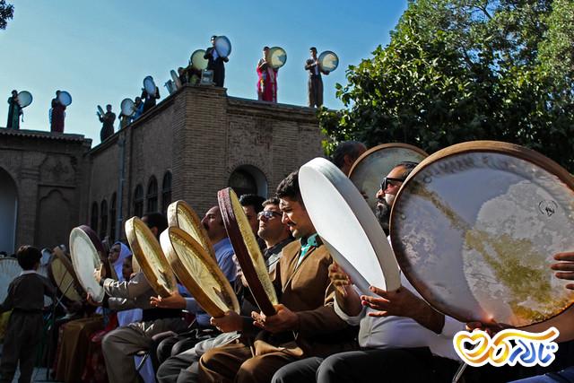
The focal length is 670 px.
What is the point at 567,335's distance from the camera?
2.14m

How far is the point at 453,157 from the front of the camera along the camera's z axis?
1.94m

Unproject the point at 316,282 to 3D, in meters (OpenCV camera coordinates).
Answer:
(0.16, 0.49, 3.64)

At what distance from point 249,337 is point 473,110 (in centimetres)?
666

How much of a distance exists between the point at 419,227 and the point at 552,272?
410 millimetres

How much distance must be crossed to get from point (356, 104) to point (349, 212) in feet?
26.5

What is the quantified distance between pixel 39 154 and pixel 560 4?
58.8 ft

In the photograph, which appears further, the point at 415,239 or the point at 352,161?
the point at 352,161

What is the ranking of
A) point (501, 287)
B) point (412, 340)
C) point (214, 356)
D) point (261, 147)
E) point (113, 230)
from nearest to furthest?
point (501, 287) → point (412, 340) → point (214, 356) → point (261, 147) → point (113, 230)

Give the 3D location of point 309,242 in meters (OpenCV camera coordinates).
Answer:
(0.13, 0.29, 3.79)

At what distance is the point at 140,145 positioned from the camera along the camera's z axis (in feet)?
63.2

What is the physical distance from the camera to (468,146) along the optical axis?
1.89 meters

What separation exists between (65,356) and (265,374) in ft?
16.4

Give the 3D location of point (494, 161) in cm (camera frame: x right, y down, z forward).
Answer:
(58, -8, 187)

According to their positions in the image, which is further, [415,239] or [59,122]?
[59,122]

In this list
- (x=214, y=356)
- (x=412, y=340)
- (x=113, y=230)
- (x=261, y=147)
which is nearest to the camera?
(x=412, y=340)

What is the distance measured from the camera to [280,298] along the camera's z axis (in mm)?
3773

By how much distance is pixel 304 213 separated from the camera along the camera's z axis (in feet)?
12.8

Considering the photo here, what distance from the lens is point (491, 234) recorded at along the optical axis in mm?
1995

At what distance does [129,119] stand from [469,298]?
20.4 m

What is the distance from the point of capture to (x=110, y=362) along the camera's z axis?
18.1 feet

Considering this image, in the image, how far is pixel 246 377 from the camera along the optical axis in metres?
3.38

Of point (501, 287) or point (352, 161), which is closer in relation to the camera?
point (501, 287)
